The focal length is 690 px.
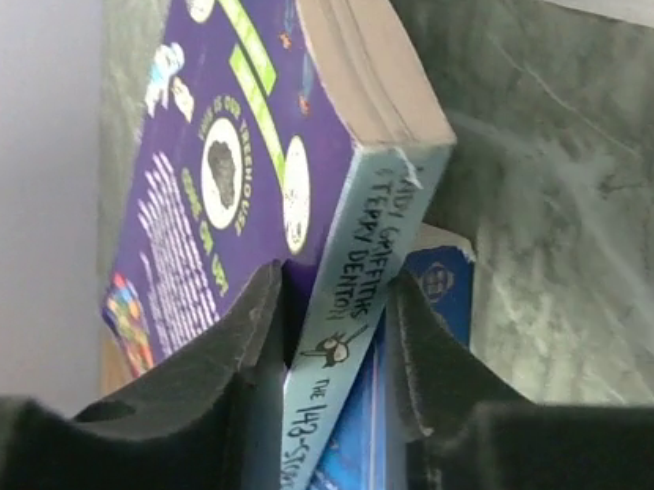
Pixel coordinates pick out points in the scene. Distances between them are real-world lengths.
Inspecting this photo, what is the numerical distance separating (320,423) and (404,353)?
0.076 m

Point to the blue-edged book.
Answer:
[349,486]

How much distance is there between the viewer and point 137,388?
86mm

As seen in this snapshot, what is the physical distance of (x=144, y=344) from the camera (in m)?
0.255

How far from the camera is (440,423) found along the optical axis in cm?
7.0

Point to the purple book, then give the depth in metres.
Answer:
(230, 137), 0.167 metres

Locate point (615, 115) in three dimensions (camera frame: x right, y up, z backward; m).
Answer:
(0.056, 0.025, -0.128)

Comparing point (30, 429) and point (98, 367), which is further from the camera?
point (98, 367)

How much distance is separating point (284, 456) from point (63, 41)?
18.33 inches

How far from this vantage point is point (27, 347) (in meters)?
0.648

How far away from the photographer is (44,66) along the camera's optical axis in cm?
54.1

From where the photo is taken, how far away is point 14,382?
65.8 centimetres

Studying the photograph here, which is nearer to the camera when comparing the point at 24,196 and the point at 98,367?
the point at 24,196

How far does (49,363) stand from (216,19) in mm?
574

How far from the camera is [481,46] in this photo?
0.158 metres

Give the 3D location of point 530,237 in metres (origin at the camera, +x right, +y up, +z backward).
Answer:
(0.045, 0.002, -0.151)

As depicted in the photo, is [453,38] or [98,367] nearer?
[453,38]

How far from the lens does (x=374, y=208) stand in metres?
0.123

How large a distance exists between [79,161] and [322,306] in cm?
50.6
